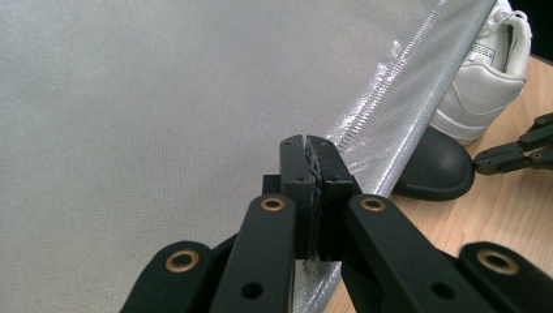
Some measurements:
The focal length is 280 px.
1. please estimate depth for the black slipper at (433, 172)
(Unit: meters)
The depth is 0.28 m.
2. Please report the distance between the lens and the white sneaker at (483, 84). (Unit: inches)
11 in from the camera.
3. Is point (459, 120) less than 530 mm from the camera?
Yes
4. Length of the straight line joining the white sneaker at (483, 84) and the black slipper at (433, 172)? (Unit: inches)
My estimate is 4 in.
